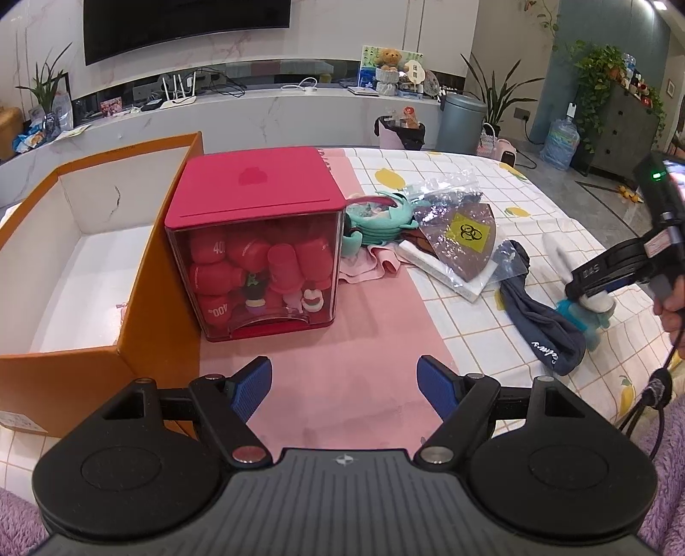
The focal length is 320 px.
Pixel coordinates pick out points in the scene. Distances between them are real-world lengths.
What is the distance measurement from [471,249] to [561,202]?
1.71m

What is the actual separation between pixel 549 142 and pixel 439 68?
1.12 metres

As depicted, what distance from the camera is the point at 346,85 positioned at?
5.261 feet

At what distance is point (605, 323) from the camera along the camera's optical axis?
0.26 m

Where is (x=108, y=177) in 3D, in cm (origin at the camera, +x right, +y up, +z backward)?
(-28.1, 12.9, -28.9)

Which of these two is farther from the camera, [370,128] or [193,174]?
[370,128]

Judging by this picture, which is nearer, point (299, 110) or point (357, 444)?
point (357, 444)

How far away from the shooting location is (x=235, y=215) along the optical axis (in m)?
0.18

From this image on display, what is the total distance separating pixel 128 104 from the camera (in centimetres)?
132.0

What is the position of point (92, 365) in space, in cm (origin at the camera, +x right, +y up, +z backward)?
(-11.4, -3.6, -10.8)

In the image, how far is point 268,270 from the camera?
224 mm

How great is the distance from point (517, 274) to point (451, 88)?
188.4 cm

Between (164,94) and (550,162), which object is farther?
(550,162)

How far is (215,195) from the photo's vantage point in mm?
195

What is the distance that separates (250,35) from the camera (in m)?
1.27

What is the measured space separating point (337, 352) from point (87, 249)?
0.34m

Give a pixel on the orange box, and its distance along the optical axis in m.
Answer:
[128,324], 0.118 m

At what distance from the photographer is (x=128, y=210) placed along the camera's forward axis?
1.070 feet
